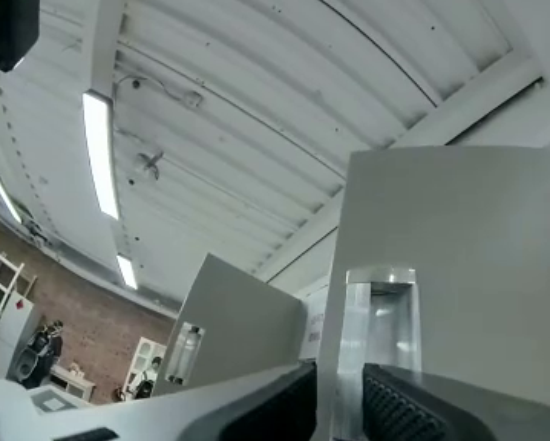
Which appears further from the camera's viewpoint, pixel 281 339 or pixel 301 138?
pixel 301 138

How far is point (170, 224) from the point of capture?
2.630m

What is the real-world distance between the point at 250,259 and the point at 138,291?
10.475 ft

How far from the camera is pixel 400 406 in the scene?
0.060 meters

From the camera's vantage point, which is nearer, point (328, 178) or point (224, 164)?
point (328, 178)

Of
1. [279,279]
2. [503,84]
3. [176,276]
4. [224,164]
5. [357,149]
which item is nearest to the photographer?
[503,84]

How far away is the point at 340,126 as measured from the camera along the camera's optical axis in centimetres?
130.9

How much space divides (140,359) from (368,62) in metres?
5.255

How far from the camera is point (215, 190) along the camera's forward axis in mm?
2028

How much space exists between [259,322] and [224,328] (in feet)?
0.254

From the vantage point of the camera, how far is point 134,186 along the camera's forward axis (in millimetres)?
2280

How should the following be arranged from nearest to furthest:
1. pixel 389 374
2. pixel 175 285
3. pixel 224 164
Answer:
pixel 389 374
pixel 224 164
pixel 175 285

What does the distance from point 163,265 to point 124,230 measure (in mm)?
826

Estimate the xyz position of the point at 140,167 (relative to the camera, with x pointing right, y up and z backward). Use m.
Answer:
(-0.839, 0.335, -1.434)

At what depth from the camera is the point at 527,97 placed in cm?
58.4

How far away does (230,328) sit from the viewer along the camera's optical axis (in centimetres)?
43.5

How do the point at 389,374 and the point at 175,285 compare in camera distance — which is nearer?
the point at 389,374

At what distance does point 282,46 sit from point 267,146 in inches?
24.39

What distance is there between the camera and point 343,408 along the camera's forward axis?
91 mm

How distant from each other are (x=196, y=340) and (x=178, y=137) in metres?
1.639

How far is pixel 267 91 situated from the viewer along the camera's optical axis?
129.5cm

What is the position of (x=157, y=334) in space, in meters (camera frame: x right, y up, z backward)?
(-2.453, -2.144, -4.286)

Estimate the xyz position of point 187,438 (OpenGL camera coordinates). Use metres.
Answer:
(-0.028, -0.056, -0.048)
